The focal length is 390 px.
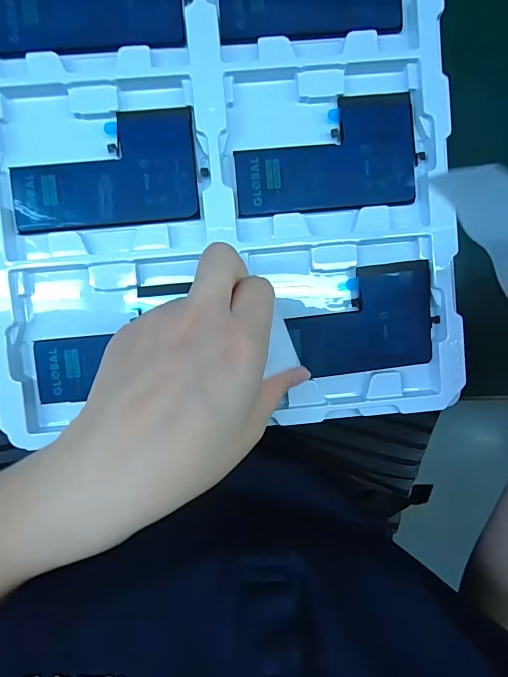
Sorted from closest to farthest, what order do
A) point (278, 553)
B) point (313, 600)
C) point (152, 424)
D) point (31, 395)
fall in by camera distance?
point (152, 424) → point (313, 600) → point (278, 553) → point (31, 395)

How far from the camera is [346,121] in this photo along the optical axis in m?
0.24

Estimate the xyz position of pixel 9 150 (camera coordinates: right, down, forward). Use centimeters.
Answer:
(-14.4, -11.1, 23.3)

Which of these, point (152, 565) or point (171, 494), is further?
point (152, 565)

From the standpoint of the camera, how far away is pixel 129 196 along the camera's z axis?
0.772ft

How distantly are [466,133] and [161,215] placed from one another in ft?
1.20

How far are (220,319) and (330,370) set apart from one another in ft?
0.31

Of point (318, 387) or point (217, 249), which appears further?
point (318, 387)

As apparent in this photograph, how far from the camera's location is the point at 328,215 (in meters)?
0.24

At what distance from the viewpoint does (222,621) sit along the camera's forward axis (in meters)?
0.18

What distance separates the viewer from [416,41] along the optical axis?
0.758 feet

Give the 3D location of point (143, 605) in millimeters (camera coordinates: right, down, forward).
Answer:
(-51, 124, 183)

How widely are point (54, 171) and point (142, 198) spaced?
5.3cm

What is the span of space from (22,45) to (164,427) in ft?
0.78

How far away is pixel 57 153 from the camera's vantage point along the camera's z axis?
23.1 cm

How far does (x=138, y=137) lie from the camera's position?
0.768ft

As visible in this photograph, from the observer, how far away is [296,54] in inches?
9.14

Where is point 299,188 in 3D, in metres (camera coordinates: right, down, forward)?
(0.028, -0.092, 0.240)

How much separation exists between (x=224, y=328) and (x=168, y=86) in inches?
6.28

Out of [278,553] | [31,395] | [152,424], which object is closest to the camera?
[152,424]

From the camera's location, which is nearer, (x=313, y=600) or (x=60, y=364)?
(x=313, y=600)

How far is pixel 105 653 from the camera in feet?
0.54

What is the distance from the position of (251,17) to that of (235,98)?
0.05 meters
